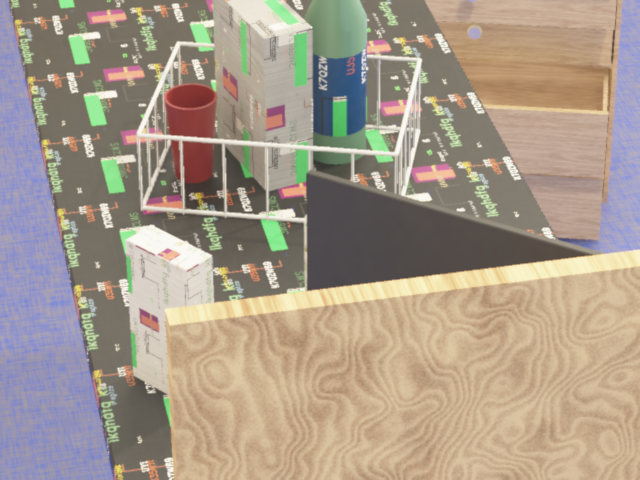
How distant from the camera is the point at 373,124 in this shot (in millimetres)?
2935

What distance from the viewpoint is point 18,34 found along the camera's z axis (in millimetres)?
3149

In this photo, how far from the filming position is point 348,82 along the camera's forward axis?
279.2cm

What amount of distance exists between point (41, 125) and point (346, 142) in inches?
15.93

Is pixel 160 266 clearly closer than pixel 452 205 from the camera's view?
Yes

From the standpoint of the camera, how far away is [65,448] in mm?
3894

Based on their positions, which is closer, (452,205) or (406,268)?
(406,268)

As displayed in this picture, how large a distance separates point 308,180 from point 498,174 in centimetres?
86.6

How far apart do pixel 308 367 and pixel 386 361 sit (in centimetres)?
5.7

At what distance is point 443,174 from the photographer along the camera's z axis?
2.830 meters

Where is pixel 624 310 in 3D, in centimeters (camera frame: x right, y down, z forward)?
(21.8, 5.1, 163.6)

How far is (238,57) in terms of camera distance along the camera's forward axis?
2.771m

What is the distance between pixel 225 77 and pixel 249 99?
0.233 feet

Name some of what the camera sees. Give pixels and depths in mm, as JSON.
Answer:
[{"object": "cup", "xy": [194, 122], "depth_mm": 2760}]

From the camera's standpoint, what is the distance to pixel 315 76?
9.169 ft

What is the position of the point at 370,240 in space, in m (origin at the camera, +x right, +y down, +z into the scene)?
(0.044, 0.000, 1.993)

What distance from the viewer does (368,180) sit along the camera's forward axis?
2819 mm

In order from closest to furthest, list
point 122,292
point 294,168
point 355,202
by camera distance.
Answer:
1. point 355,202
2. point 122,292
3. point 294,168
